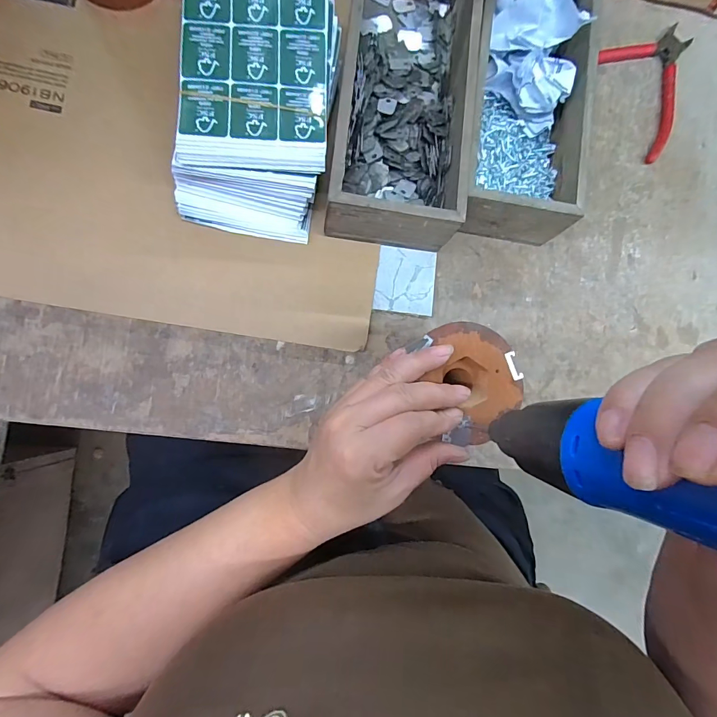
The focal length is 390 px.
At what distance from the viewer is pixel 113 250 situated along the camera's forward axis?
12.68 inches

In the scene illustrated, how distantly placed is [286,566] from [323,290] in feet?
0.695

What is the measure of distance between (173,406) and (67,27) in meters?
0.333

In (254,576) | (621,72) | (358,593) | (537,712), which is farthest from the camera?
(621,72)

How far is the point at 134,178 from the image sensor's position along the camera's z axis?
1.055 feet

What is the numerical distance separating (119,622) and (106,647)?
12 millimetres

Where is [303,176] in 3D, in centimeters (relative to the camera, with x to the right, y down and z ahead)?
(-4.1, -13.6, 29.4)

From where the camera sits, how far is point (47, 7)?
0.337m

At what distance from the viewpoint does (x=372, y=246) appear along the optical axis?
1.126 ft

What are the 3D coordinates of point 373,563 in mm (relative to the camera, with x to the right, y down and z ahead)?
(9, 124, 237)

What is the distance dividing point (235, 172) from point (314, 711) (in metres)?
0.317

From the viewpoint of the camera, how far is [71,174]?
313 millimetres

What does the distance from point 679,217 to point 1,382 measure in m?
0.628

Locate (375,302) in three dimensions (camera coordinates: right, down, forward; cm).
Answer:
(1.5, -4.8, 34.0)

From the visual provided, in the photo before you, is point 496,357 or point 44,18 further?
point 44,18

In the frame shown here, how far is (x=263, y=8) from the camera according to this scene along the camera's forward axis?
291mm

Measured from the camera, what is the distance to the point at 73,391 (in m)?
0.317

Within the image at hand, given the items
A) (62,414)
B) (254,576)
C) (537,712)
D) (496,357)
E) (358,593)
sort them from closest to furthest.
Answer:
(537,712)
(358,593)
(254,576)
(496,357)
(62,414)

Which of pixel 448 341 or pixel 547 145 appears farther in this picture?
pixel 547 145

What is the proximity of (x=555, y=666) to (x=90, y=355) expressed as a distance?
14.35 inches

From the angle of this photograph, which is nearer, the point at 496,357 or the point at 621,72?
the point at 496,357

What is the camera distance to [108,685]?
204mm

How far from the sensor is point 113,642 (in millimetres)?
211
